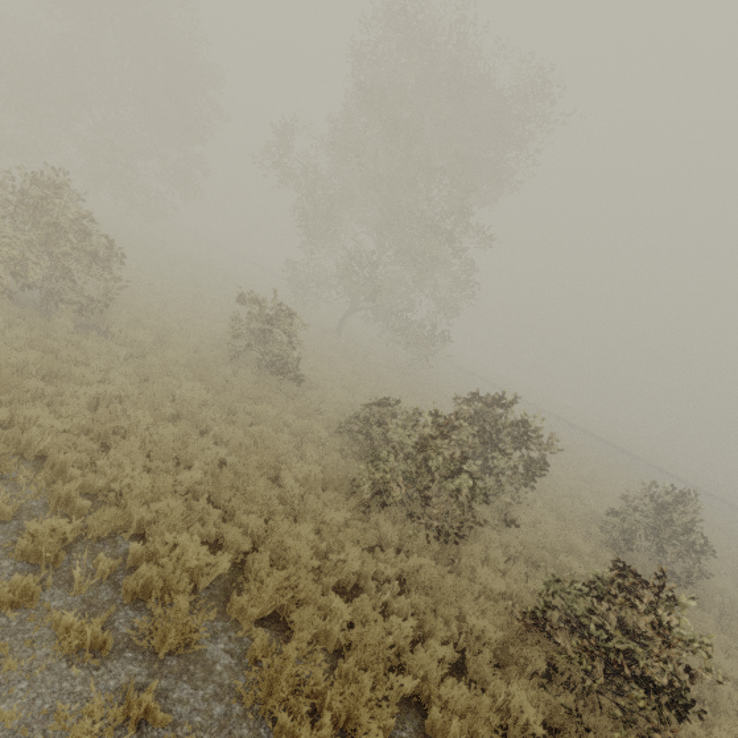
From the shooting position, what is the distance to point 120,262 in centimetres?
1304

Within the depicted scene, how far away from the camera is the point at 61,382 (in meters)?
8.66

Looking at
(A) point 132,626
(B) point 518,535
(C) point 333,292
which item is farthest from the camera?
(C) point 333,292

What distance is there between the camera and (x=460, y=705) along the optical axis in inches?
208

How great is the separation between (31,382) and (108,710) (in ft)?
20.8

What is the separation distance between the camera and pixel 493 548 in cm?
997

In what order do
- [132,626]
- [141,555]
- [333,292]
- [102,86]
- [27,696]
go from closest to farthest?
[27,696], [132,626], [141,555], [102,86], [333,292]

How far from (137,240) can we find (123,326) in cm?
1967

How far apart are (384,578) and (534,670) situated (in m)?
2.72

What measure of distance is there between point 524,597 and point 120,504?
787 cm

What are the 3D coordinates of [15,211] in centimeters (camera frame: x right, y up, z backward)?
(-935, 415, -1140)

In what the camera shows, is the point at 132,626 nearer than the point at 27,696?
No

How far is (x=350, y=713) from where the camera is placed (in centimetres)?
469

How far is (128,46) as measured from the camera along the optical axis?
30126mm

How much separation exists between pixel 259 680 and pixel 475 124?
86.7ft

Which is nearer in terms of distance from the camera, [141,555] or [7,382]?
[141,555]

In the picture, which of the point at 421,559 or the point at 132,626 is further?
the point at 421,559

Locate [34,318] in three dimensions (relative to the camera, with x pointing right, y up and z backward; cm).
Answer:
(-801, 120, -1028)

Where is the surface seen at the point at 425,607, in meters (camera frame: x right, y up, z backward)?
(1.00, -4.20, -7.30)

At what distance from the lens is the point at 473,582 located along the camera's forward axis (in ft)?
27.1

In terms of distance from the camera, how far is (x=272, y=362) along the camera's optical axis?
1518 centimetres
